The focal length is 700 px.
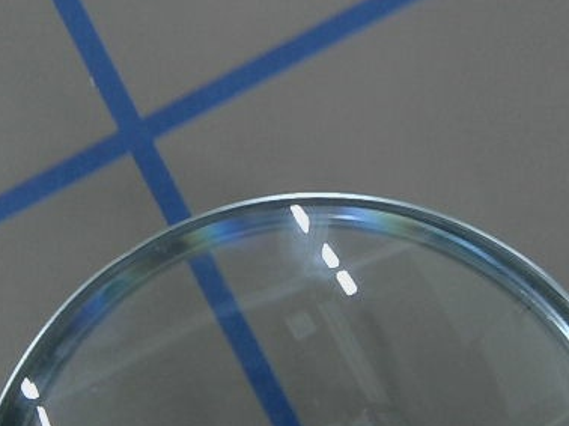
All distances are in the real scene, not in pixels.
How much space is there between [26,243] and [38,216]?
12mm

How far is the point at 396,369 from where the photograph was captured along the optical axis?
258 millimetres

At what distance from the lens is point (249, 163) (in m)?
0.270

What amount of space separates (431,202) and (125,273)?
12.0 cm

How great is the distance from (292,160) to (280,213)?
2.50 inches

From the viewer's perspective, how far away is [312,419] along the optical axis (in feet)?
0.870

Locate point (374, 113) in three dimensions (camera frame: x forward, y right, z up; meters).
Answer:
(0.267, 0.034, 0.038)

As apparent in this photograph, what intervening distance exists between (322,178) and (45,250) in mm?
113

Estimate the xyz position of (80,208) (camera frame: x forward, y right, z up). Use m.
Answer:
(0.274, -0.080, 0.002)

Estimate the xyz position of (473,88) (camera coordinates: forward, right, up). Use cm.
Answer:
(26.4, 7.1, 4.7)

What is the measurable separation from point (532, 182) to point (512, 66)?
0.044m

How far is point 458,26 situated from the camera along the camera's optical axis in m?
0.265

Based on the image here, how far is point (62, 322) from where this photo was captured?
0.203 m

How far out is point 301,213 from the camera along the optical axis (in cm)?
21.0

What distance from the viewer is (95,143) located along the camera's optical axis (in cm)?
27.5

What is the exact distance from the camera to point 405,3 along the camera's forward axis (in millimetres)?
267

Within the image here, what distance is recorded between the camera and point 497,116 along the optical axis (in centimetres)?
26.3

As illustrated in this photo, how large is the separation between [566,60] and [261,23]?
11.6 cm
